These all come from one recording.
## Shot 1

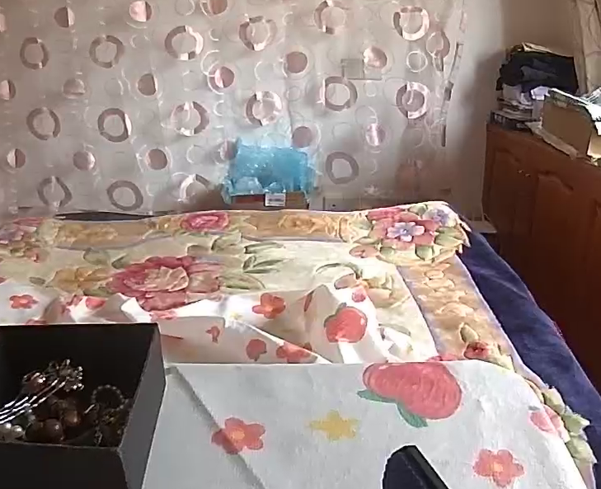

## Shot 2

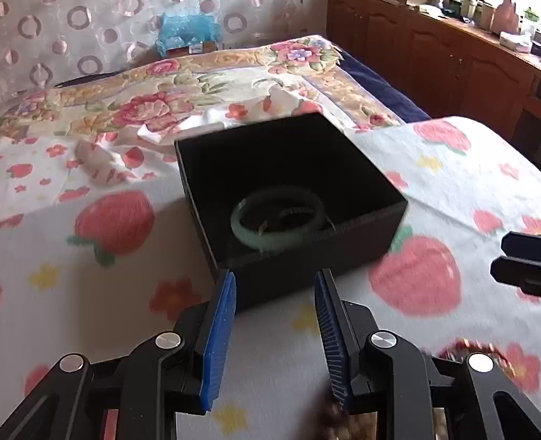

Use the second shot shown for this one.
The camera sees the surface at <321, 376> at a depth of 6.9 inches.
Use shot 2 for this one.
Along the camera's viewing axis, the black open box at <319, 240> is 6.9 inches out.
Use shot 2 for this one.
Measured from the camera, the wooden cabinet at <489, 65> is 39.8 inches away.
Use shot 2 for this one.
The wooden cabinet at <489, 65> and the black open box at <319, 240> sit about 53.8 inches from each other.
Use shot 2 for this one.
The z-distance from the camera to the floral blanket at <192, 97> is 39.1 inches.
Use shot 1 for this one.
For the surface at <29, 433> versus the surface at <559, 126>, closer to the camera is the surface at <29, 433>.
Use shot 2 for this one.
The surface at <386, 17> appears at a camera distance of 56.9 inches.
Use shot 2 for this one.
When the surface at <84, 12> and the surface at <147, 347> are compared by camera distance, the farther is the surface at <84, 12>.
